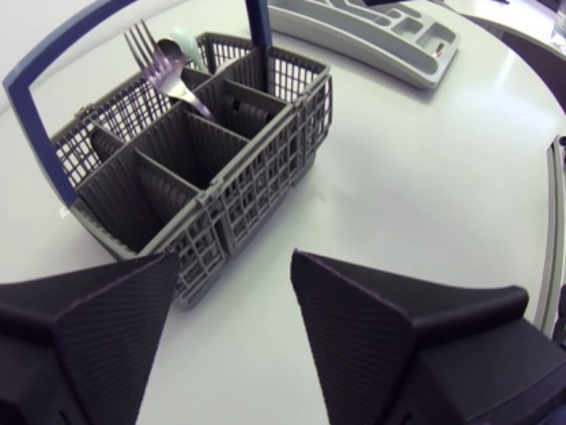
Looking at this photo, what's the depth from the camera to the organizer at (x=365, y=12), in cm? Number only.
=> 55.4
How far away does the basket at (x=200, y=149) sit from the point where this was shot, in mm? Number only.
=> 249
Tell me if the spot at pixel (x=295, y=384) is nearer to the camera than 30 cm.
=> yes
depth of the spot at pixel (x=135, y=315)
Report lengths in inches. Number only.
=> 2.9
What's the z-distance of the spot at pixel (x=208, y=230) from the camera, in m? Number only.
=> 0.194
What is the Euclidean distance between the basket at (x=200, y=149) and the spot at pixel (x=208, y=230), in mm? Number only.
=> 88
